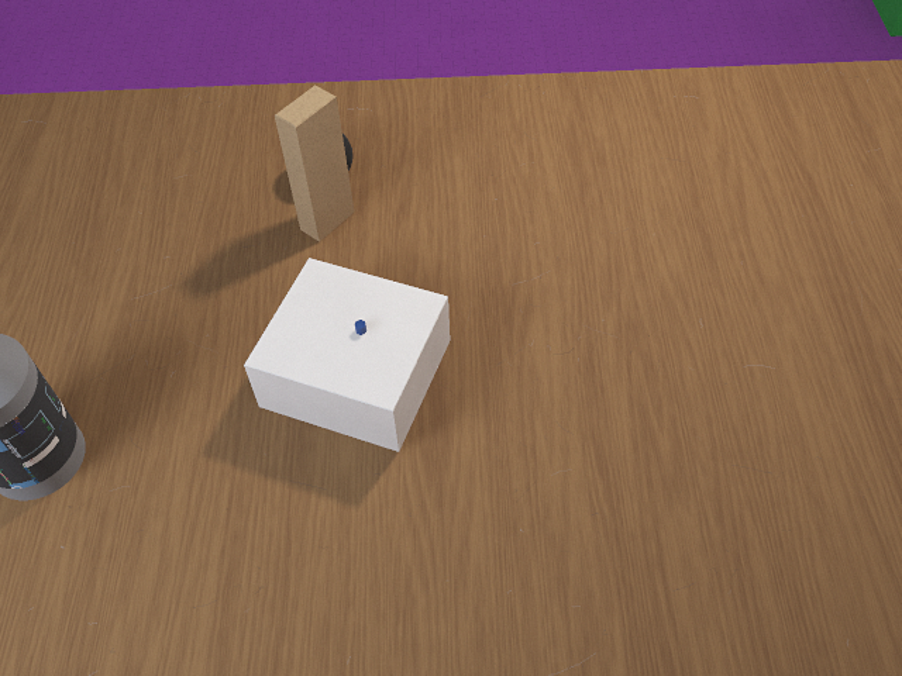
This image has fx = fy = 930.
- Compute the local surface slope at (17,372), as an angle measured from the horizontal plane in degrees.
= 58
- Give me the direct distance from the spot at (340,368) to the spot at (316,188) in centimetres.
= 14.6
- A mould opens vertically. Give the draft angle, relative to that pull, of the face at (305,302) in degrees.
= 90
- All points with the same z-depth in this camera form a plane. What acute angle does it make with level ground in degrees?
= 36
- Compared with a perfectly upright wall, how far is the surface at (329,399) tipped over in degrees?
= 1
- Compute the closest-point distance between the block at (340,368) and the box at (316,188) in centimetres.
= 5.4
